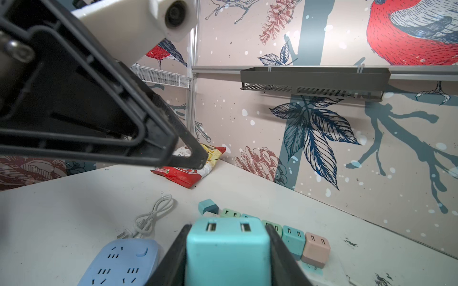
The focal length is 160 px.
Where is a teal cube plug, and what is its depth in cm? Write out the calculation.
Pixel: (228, 243)
Opposite edges: (186, 251), (270, 251)
Apparent size = 270 - 186 = 84 px
True size: about 3.8 cm
Depth = focal length * true size / apparent size = 160 * 3.8 / 84 = 7.2 cm
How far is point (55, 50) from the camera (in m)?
0.069
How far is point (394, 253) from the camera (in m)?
0.391
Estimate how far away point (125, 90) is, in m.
0.073
